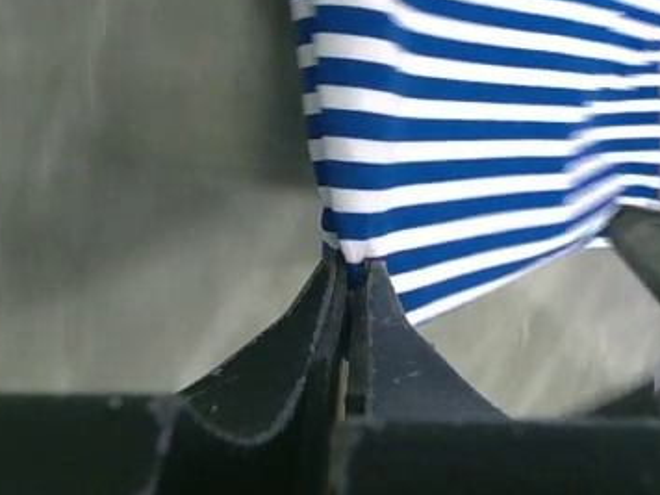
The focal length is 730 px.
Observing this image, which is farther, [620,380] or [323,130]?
[620,380]

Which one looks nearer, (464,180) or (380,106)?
(380,106)

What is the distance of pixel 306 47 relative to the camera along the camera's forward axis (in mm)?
166

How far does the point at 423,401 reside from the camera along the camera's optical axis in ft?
0.260

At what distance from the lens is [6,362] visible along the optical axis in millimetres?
173

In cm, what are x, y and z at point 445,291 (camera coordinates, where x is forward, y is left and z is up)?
(20.6, -3.3, -1.2)

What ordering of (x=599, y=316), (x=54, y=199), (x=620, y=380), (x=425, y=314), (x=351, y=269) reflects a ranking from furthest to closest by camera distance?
(x=620, y=380) → (x=599, y=316) → (x=425, y=314) → (x=54, y=199) → (x=351, y=269)

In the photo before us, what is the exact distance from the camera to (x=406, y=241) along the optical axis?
19.2 cm

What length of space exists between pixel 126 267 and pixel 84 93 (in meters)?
0.046

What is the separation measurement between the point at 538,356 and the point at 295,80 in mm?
220

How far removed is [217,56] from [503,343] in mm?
205

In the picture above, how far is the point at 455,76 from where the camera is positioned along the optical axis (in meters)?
0.195

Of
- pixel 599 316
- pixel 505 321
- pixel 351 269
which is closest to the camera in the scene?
pixel 351 269

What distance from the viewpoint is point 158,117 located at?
0.546 ft

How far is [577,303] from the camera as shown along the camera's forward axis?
1.151 ft

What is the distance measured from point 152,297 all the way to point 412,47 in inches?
3.61

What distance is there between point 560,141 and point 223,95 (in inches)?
4.62

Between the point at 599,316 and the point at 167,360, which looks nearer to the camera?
the point at 167,360

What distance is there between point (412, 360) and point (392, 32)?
10.0cm

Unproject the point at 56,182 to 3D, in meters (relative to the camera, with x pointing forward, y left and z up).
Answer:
(0.159, 0.058, 0.014)

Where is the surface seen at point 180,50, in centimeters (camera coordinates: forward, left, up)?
(16.2, 3.3, 4.4)

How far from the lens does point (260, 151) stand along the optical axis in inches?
7.42

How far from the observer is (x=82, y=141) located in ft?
0.519
